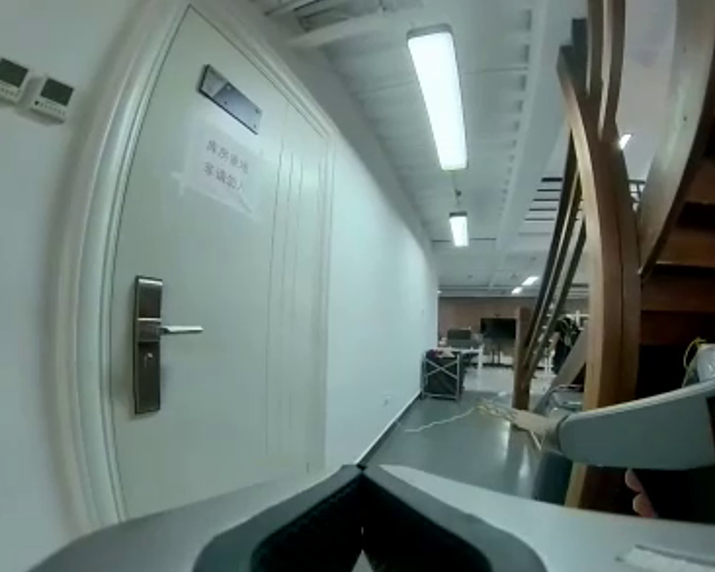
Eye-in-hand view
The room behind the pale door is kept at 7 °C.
Need depth of the lock plate near <149, 344> from the camera. Use centimeters. No need to be exact.
Answer:
roughly 62 centimeters
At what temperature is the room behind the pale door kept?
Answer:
The room behind the pale door is kept at 7 °C.
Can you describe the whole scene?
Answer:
A wide-angle view shows a pale door on the left with a metal handle and a paper notice, set in a white wall. A wooden staircase rises on the right, and a grey-floored passage leads to an open area with furniture in the background. Long bright lights hang from the white ceiling, and dark gripper jaws show at the bottom edge.
The paper notice near <227, 176> to the lock plate near <149, 344>, how far? Use centimeters. No need to be exact.
Answer:
roughly 55 centimeters
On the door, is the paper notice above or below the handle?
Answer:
The paper notice is above the handle.
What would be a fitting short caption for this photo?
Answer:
Office corridor beside a wooden staircase
